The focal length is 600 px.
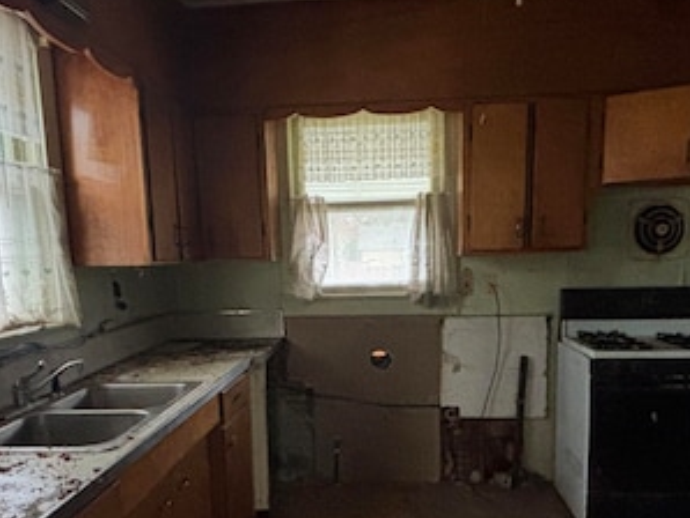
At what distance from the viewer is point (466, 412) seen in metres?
3.41

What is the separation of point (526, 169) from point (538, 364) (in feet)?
3.57

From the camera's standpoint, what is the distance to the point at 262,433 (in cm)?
303

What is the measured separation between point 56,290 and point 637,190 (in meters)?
2.89

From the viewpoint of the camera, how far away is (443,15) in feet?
10.5

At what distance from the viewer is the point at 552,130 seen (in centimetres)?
311

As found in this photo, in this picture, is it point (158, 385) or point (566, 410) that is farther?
point (566, 410)

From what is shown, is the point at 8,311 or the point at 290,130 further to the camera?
the point at 290,130

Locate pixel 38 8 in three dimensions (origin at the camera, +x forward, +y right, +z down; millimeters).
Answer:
(1852, -856, -679)

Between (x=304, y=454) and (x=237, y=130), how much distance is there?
1852 millimetres

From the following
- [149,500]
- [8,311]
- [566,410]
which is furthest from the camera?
[566,410]

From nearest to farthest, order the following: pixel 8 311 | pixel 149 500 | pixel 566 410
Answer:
pixel 149 500 < pixel 8 311 < pixel 566 410

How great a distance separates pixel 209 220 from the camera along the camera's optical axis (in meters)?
3.30

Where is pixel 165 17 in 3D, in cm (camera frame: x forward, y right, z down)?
(299, -81, -106)

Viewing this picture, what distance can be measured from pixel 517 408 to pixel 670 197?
4.61 ft

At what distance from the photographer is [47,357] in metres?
2.26

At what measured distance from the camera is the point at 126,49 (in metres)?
2.51

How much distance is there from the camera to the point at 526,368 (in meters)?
3.37

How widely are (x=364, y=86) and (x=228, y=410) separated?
1.75 m

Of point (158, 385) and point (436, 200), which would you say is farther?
point (436, 200)

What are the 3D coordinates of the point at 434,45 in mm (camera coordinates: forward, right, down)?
(3195, 451, -1025)

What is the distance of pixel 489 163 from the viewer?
3159 millimetres

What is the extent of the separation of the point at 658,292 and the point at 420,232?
1358 millimetres
